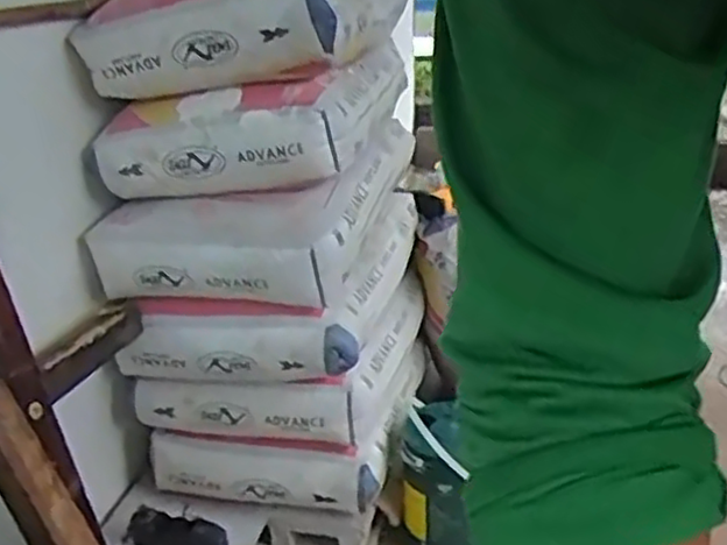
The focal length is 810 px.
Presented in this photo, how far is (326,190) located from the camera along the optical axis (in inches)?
44.10

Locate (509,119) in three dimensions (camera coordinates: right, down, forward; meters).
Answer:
(0.048, -0.050, 0.261)

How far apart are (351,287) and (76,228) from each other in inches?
15.52

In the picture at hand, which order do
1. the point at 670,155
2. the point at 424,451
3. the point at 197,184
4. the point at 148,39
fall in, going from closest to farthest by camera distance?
the point at 670,155, the point at 148,39, the point at 197,184, the point at 424,451

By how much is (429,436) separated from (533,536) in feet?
3.489

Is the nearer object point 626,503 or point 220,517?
point 626,503

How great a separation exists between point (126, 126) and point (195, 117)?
0.102 metres

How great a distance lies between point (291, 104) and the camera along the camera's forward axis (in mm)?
1064

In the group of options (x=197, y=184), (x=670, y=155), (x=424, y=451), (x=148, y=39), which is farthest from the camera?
(x=424, y=451)

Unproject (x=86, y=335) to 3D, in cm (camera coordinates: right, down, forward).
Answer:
(-36.6, 8.4, 109.1)

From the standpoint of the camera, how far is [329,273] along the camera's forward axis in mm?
1119

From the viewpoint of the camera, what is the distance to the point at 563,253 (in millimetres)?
269

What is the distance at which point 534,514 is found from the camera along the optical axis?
27.4cm

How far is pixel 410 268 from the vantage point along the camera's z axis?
4.933 feet

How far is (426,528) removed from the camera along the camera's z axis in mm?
1338

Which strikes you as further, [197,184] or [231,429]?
[231,429]

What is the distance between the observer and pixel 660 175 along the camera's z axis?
0.261 meters

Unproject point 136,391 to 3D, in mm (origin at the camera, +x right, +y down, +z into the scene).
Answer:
(-358, 189, 1303)

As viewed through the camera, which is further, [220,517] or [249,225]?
[220,517]

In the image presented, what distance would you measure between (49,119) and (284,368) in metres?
0.459

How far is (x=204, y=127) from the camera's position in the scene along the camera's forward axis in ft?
3.455

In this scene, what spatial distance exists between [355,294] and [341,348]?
0.112m

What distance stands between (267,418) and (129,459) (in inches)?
12.13
